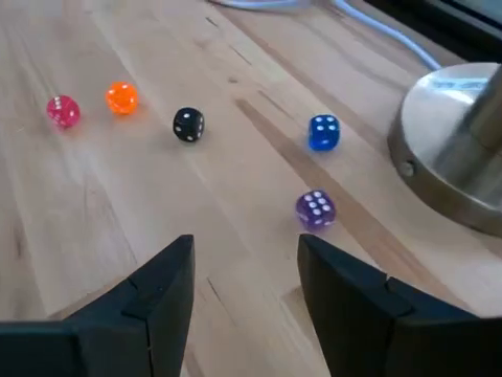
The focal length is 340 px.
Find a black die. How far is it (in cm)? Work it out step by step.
Pixel: (187, 125)
Edge pixels: (188, 107), (188, 141)
Size in pixels = 141 - 107 = 34 px
Real size ≈ 1.9 cm
Depth = focal length * real size / size in pixels = 340 * 1.9 / 34 = 19.0 cm
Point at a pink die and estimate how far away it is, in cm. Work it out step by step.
Pixel: (63, 111)
Edge pixels: (51, 98), (75, 122)
Size in pixels = sqrt((75 - 51)^2 + (122 - 98)^2) = 34 px
Real size ≈ 2.0 cm
Depth = focal length * real size / size in pixels = 340 * 2.0 / 34 = 20.0 cm
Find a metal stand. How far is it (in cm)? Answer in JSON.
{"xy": [474, 147], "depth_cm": 15.7}
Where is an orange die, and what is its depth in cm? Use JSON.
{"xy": [121, 98], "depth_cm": 20.7}
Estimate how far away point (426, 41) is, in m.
0.23
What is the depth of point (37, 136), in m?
0.21
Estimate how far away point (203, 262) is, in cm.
15.8
